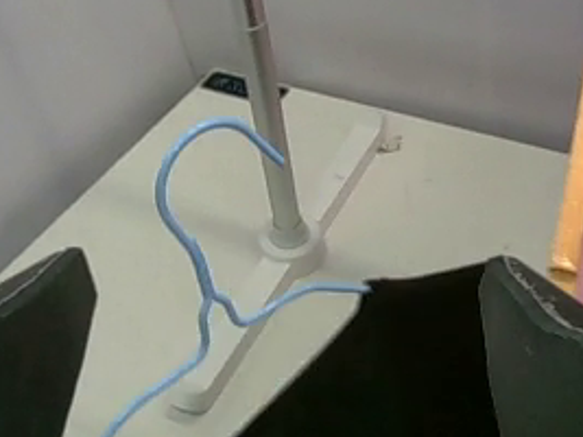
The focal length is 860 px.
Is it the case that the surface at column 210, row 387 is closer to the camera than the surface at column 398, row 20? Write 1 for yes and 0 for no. 1
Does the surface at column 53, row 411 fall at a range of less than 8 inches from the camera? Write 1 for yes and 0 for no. 1
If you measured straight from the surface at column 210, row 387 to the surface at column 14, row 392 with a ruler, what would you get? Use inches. 22.8
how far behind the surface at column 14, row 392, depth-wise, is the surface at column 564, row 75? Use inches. 25.9
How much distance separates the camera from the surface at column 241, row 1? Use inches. 22.9
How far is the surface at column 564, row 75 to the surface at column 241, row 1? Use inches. 13.5
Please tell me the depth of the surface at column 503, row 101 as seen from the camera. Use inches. 32.8
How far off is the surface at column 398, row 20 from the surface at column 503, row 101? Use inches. 5.1
